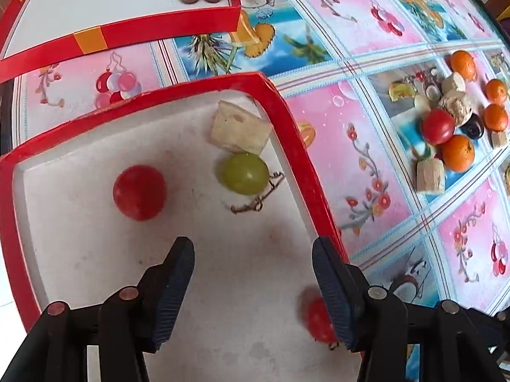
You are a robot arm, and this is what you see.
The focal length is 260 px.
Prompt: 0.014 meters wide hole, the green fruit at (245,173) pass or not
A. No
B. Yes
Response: A.

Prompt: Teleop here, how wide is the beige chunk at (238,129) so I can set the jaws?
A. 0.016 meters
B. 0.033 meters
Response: B.

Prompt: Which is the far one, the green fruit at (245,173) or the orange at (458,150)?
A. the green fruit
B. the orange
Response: B.

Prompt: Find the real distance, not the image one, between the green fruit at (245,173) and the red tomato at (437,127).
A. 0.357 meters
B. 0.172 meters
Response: B.

